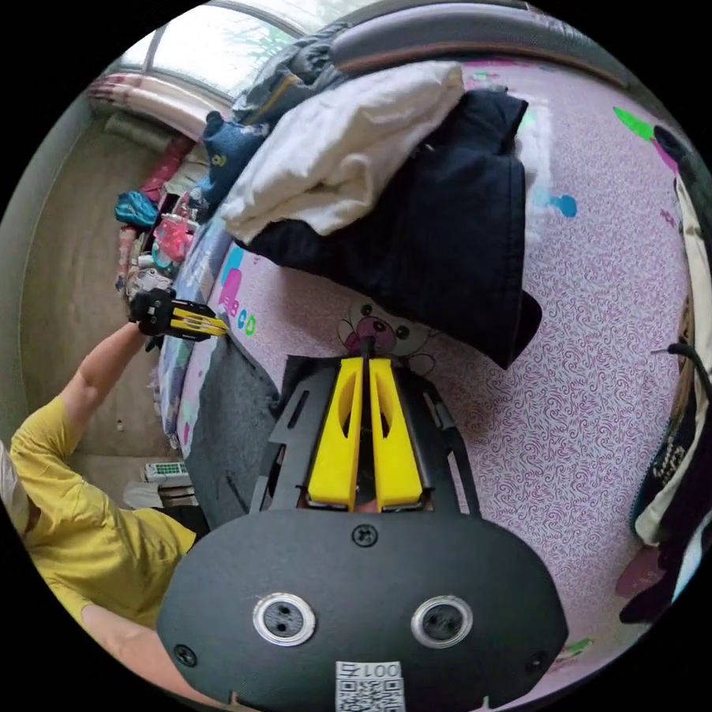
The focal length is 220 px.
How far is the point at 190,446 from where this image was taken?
0.528 meters

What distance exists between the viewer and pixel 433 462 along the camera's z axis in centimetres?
6.4

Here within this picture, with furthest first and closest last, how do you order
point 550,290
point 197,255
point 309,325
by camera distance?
point 197,255 → point 309,325 → point 550,290

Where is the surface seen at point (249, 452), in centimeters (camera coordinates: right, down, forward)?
(-17.7, 15.7, 32.2)

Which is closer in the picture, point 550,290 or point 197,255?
point 550,290

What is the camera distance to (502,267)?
0.263ft

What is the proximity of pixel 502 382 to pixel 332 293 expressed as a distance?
8.22 inches

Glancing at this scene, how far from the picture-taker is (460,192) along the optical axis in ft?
0.282

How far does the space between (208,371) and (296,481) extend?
540 millimetres

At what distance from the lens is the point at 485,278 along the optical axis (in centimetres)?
8.6

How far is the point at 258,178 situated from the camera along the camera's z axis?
0.177 m

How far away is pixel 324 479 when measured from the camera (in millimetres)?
61

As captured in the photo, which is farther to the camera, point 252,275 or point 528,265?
point 252,275

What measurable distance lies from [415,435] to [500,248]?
8.7cm

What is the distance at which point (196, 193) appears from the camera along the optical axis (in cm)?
65.2

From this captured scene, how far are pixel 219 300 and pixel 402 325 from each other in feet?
1.792

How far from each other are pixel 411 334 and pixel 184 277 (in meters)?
1.119

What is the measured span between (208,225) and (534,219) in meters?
1.049

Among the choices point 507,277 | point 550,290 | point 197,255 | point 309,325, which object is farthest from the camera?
point 197,255

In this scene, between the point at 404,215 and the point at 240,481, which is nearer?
the point at 404,215

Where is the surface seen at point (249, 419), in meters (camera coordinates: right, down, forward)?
(-0.176, 0.103, 0.333)

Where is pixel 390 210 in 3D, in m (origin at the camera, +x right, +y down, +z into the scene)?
(0.018, -0.081, 0.108)

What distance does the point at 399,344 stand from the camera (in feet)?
0.674
